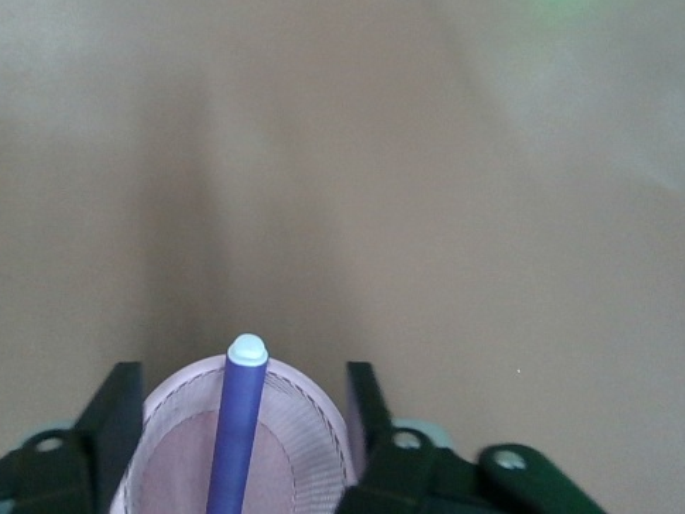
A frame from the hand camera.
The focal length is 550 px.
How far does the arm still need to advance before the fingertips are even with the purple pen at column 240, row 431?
4.2 centimetres
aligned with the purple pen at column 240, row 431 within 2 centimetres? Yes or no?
no
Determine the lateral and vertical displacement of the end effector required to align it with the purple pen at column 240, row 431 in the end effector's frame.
left by 0.4 centimetres; down by 3.8 centimetres
